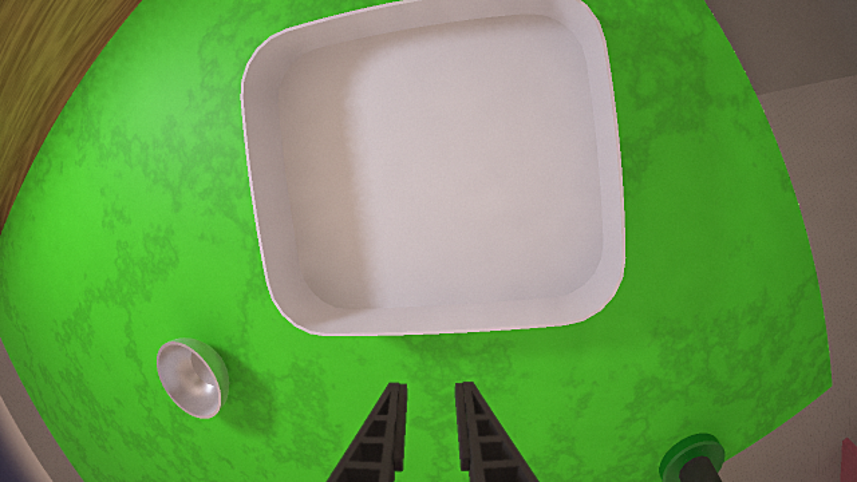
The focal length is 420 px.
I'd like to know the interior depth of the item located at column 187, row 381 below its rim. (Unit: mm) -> 47 mm
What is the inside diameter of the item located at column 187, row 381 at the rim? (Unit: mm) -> 104 mm
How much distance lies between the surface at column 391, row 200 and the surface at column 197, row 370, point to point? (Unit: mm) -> 375 mm
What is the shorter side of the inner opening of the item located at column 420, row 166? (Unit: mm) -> 280 mm
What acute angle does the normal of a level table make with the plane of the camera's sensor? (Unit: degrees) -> 75 degrees
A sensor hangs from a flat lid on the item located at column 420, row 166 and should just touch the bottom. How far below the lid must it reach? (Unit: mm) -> 67 mm
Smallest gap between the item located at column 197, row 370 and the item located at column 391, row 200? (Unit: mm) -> 157 mm
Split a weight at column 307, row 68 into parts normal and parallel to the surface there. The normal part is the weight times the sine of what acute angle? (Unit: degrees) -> 90 degrees
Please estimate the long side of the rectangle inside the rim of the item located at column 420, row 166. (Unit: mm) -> 317 mm
